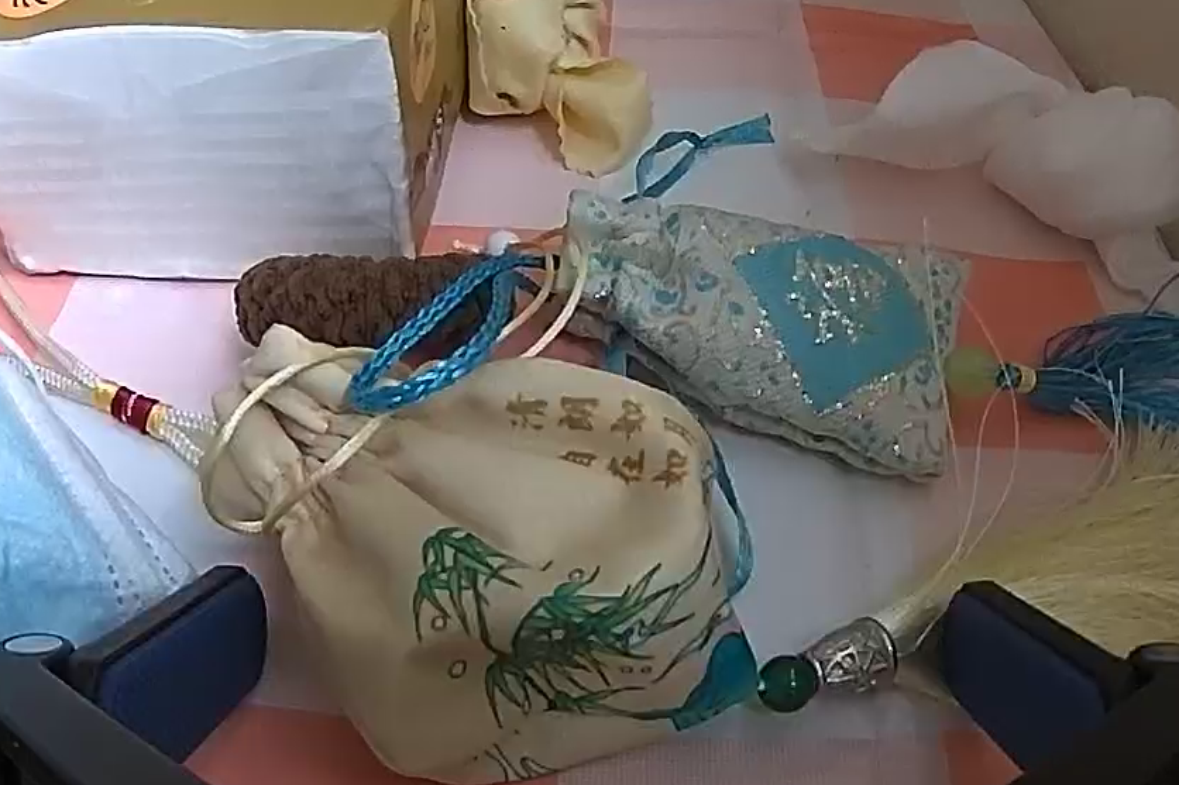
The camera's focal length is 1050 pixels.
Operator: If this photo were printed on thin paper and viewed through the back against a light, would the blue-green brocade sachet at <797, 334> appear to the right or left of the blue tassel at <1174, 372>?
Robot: right
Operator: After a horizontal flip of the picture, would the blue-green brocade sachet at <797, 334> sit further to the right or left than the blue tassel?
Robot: right
